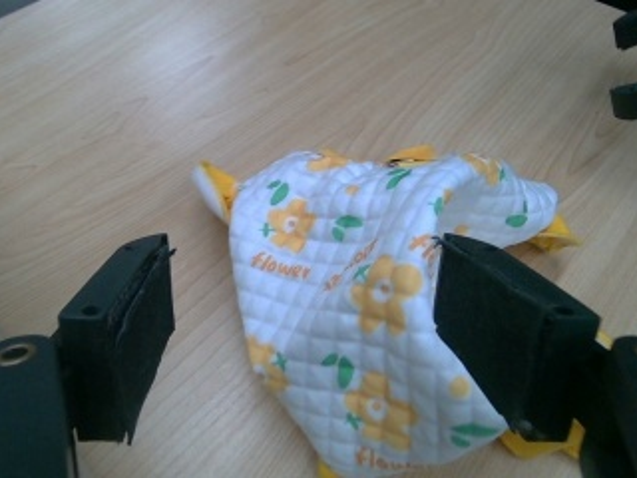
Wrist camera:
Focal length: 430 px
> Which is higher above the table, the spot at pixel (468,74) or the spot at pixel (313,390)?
The spot at pixel (313,390)
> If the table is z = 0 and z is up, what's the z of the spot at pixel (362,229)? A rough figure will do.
About 3 inches
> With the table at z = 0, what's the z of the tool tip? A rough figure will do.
About 5 inches
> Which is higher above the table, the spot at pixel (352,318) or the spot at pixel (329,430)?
The spot at pixel (352,318)
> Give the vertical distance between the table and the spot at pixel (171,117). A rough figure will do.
About 0 inches
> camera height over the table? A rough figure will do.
About 9 inches
